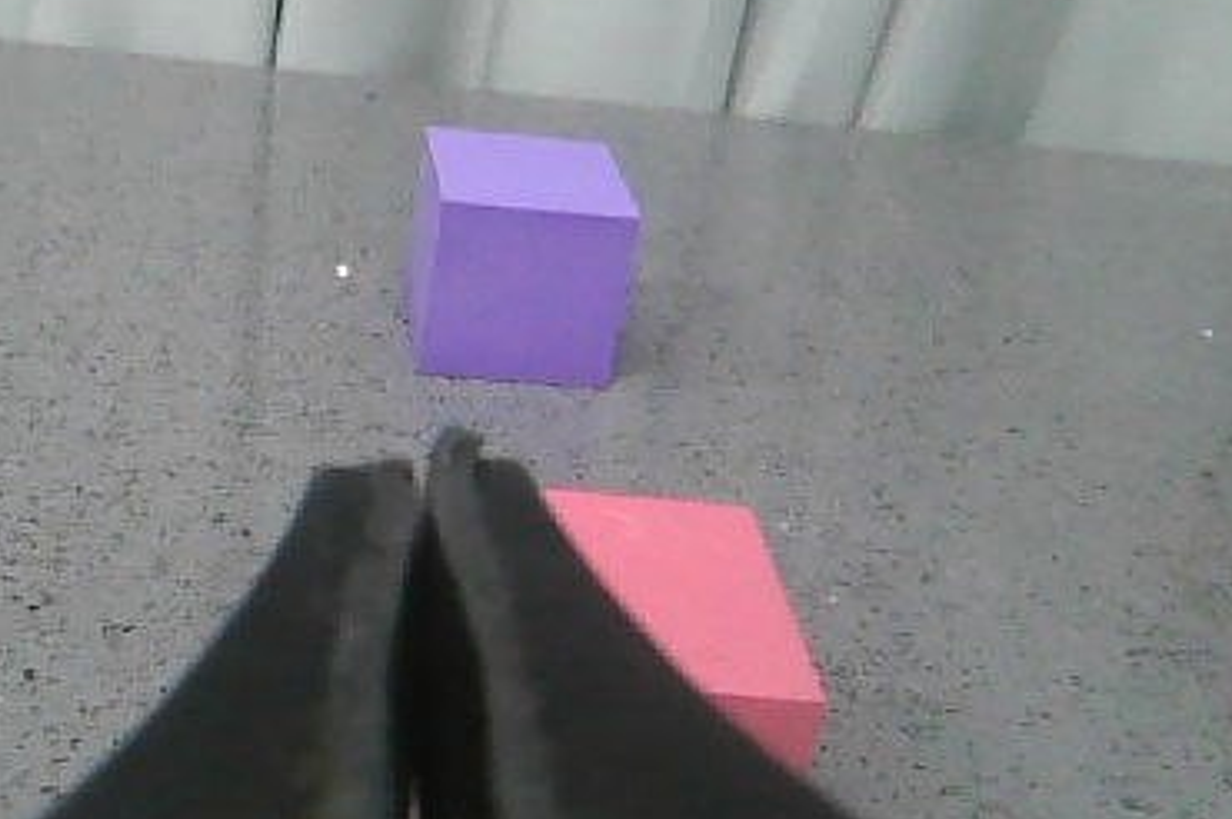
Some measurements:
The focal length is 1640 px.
> Towing the pink-red cube at (697, 610) and the purple cube at (521, 258) away from the lens together, is the pink-red cube at (697, 610) the trailing one?
yes
> If you moved straight from the lens to each object at the same pace, which trip, to the pink-red cube at (697, 610) or the purple cube at (521, 258), would be quicker?
the pink-red cube
